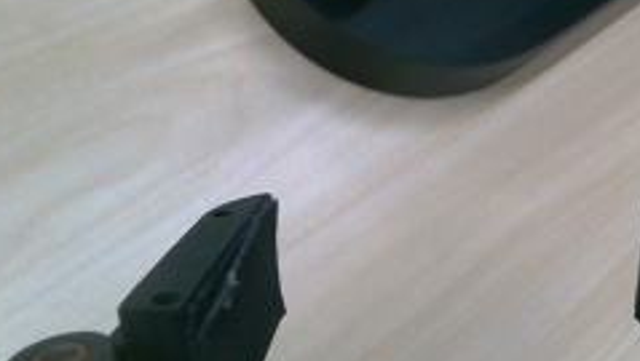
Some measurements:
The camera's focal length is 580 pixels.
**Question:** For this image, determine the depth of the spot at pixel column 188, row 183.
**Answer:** Its depth is about 205 mm.

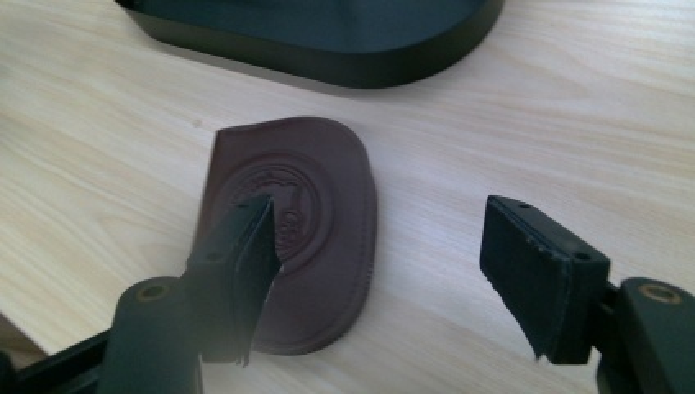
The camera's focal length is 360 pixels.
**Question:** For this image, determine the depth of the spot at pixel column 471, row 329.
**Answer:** Its depth is about 152 mm.

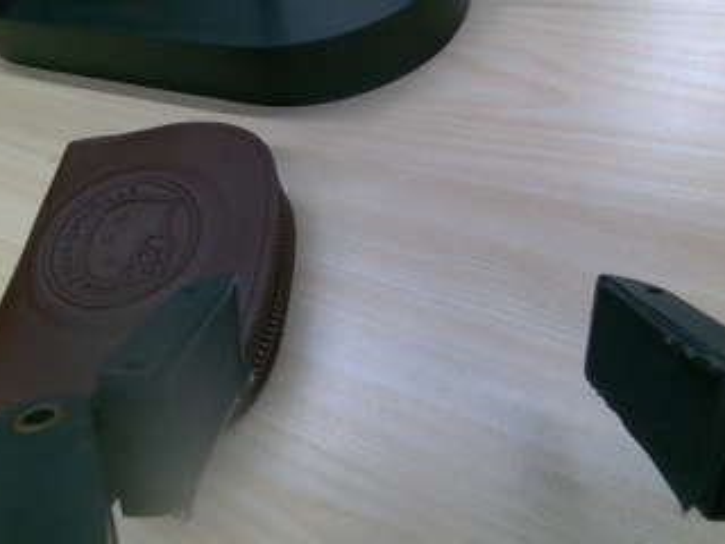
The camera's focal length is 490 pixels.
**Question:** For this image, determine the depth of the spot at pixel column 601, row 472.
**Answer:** Its depth is about 123 mm.

